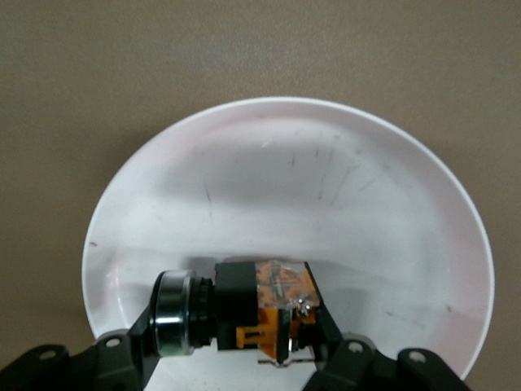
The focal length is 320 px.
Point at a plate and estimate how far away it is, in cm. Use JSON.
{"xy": [313, 181], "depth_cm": 14.4}
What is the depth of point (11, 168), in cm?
15.6
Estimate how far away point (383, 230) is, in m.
0.148
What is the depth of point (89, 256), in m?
0.143
